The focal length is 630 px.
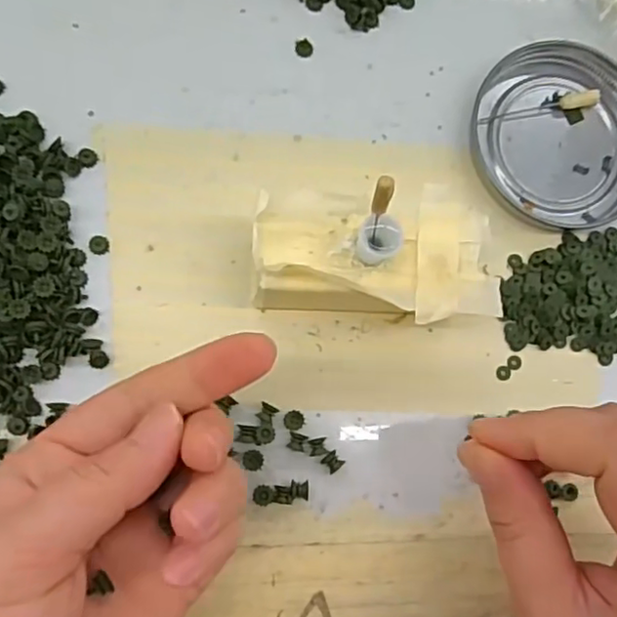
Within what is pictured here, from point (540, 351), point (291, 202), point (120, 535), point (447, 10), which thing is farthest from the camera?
point (447, 10)

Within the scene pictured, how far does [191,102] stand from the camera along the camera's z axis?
26.2cm

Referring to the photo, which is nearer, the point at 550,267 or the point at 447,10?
the point at 550,267

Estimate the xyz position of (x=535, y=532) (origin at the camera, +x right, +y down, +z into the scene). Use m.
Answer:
(0.066, 0.065, 0.174)

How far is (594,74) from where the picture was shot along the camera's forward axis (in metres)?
0.278

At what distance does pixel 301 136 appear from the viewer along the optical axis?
0.865 ft

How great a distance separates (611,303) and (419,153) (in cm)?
10.1

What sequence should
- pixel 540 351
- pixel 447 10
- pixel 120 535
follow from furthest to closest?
1. pixel 447 10
2. pixel 540 351
3. pixel 120 535

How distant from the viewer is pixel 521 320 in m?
0.255

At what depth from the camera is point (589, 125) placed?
278 millimetres

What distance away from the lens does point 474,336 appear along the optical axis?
25.4 centimetres

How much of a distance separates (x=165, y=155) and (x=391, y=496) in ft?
0.524

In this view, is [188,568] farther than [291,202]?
No

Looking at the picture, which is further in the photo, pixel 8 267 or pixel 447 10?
pixel 447 10

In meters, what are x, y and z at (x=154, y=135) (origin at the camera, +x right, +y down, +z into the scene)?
(-0.060, -0.067, 0.258)

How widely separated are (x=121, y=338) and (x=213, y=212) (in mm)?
60

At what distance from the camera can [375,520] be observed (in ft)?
0.769

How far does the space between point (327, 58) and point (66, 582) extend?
0.219m

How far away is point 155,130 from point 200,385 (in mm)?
122

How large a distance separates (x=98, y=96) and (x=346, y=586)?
211 mm

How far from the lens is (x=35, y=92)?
0.255 metres

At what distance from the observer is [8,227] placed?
232 mm

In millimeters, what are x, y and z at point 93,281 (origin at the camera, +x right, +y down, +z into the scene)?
(-80, -9, 241)
